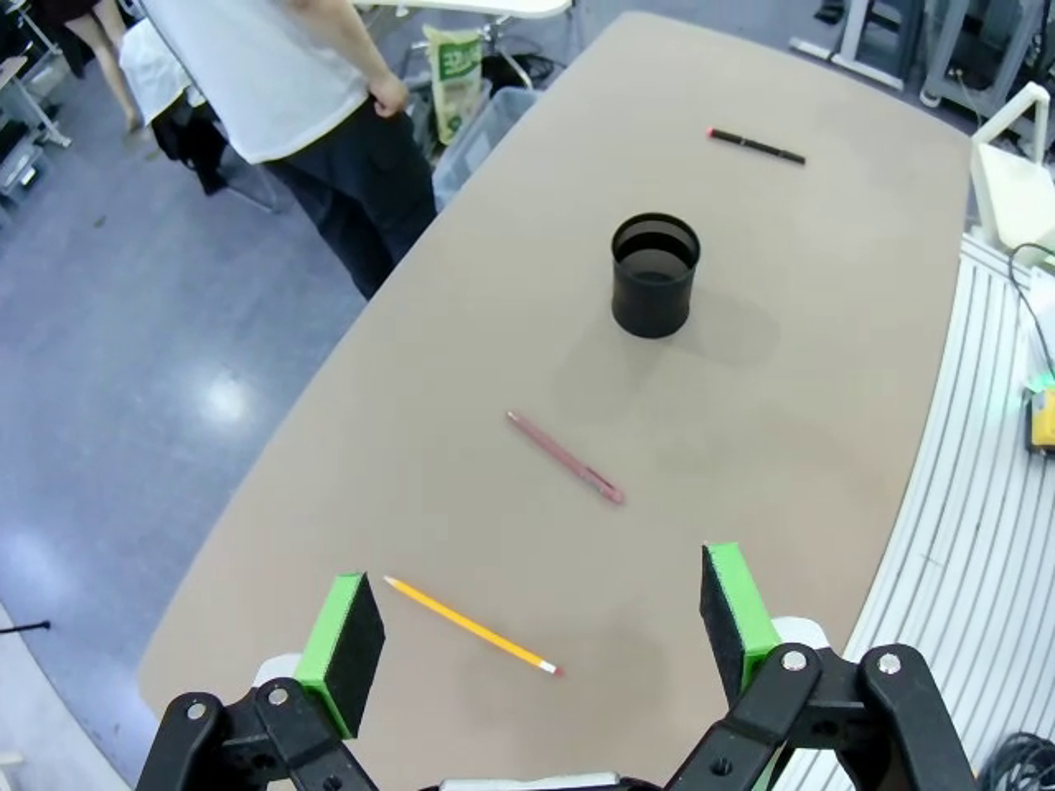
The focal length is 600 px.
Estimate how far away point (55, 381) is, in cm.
197.3
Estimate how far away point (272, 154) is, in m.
0.987
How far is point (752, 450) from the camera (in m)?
0.543
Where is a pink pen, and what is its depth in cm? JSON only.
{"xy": [567, 458], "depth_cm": 56.1}
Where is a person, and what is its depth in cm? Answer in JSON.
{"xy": [314, 81], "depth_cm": 88.2}
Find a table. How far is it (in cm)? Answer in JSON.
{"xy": [793, 411], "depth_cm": 55.3}
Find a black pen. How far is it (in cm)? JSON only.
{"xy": [759, 145], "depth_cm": 68.2}
